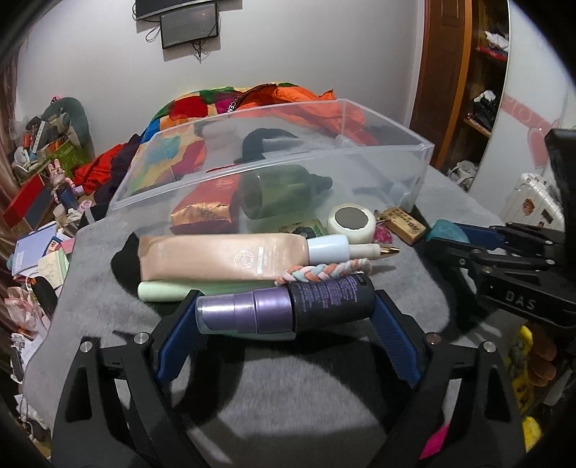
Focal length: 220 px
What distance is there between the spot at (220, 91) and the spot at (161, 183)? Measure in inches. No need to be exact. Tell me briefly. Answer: 30 in
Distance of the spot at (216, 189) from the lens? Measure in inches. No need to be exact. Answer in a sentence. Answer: That's 5 in.
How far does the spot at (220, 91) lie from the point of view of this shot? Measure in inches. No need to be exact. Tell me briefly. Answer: Roughly 29 in.
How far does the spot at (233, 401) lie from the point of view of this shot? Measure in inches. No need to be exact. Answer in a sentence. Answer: The depth is 4 in.
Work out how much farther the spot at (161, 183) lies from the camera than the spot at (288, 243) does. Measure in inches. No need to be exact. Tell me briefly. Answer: Around 3 in, I think.
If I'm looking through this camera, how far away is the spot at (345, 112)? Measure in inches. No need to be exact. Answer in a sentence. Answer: I'd say 10 in.
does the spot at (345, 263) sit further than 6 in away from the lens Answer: No.
